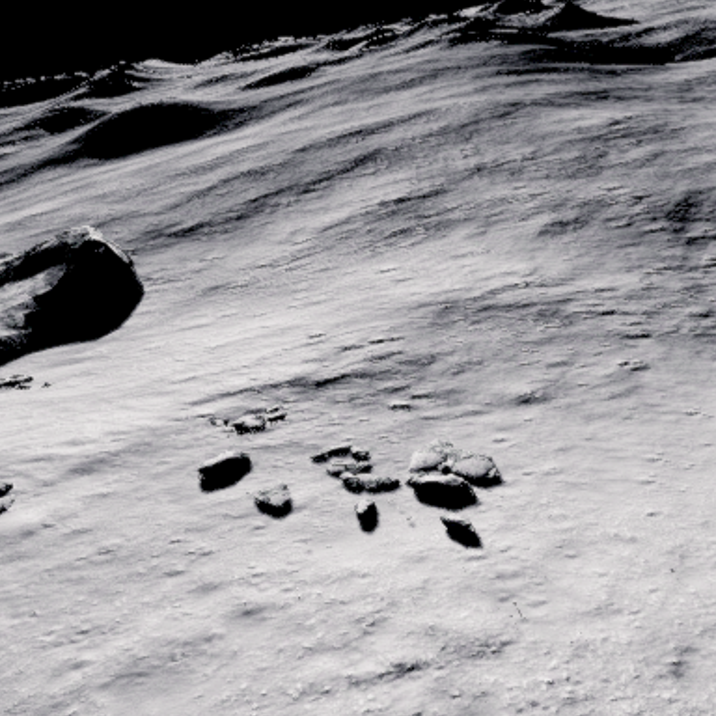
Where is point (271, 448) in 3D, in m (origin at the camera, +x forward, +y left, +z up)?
(17.14, 2.36, -2.49)

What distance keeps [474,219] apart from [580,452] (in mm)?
30672

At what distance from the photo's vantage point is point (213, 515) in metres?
13.9

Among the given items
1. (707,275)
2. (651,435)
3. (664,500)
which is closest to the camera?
(664,500)

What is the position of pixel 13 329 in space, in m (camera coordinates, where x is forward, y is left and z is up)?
(36.08, 19.73, 1.80)

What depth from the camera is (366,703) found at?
848cm

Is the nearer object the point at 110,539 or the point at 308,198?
the point at 110,539

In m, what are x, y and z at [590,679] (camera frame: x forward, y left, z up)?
(8.41, -3.29, -4.49)

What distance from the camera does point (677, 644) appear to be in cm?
887

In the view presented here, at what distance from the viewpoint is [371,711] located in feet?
27.4

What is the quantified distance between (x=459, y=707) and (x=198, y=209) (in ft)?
219

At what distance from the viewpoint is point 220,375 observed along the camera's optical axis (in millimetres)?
23863

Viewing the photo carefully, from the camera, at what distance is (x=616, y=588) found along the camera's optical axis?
10.2 m

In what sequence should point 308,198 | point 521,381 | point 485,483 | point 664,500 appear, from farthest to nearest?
point 308,198 → point 521,381 → point 485,483 → point 664,500

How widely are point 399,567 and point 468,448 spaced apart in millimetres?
5403

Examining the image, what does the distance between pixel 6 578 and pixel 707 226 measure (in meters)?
36.8

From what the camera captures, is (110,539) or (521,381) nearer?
(110,539)

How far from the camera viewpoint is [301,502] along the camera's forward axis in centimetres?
1406

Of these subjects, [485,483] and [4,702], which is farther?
[485,483]

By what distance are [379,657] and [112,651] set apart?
14.1 feet

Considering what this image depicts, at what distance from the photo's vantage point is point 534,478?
559 inches

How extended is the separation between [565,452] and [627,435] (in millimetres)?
2008

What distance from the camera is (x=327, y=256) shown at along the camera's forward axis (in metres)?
43.9
